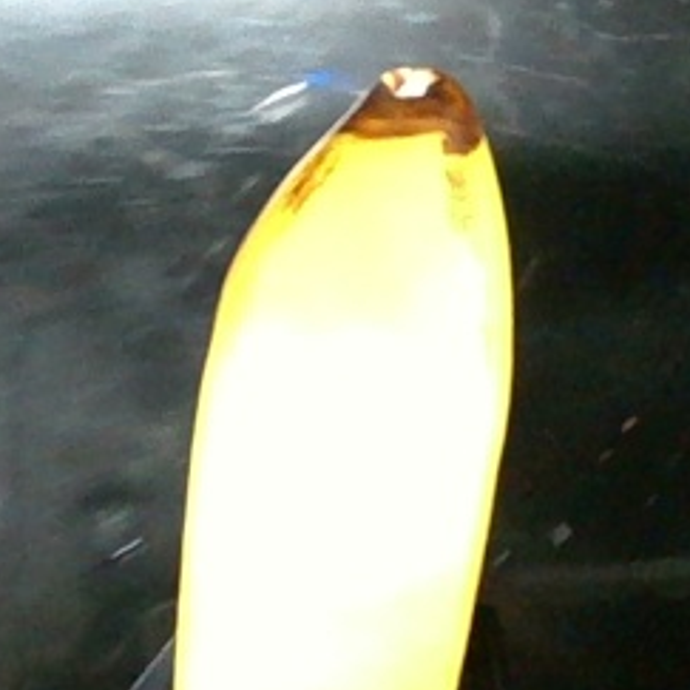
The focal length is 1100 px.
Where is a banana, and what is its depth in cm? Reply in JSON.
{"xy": [359, 364], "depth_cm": 11.2}
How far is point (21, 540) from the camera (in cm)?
20.1
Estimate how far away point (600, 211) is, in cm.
19.4
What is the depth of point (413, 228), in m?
0.113
